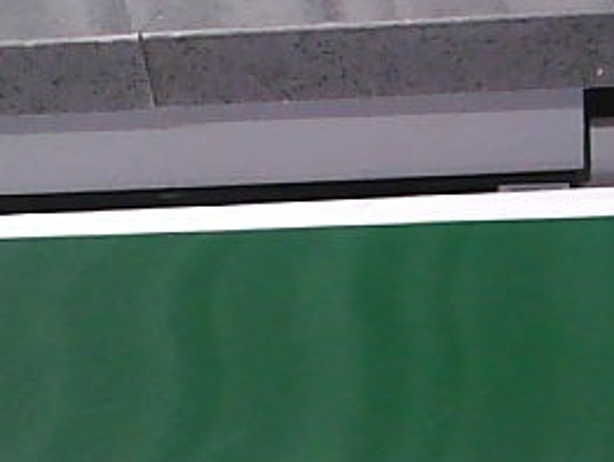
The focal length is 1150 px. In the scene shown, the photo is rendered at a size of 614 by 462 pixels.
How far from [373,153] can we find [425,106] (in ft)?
0.128

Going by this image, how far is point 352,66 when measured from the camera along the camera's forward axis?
58.5cm

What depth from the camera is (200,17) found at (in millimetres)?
617

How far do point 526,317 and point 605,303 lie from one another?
2.6 centimetres

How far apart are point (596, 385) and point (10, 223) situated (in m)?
0.406

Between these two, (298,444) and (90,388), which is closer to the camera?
(298,444)

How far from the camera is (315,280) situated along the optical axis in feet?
1.301

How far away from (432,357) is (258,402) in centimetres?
5.3

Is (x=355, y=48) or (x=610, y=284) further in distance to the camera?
(x=355, y=48)

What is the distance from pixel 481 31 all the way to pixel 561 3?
44 millimetres

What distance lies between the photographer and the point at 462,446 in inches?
11.86

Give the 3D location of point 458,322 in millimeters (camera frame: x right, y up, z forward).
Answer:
(47, -29, 359)

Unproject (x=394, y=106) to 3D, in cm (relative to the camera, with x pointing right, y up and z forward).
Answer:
(4.5, 6.4, 59.9)

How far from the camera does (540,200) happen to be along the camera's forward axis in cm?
59.3

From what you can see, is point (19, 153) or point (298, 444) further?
point (19, 153)

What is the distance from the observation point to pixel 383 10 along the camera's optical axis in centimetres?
59.1

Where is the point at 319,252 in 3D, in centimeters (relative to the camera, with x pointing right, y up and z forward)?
(0.5, -0.8, 41.4)

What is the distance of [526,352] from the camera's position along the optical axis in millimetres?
338

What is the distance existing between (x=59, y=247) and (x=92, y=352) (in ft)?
0.268

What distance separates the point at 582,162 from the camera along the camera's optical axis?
1.965 ft

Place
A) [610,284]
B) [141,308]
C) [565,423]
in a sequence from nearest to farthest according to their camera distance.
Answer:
[565,423] → [610,284] → [141,308]

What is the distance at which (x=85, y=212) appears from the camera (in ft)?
2.142

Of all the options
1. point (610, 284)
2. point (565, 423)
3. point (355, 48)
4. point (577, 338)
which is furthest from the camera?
point (355, 48)
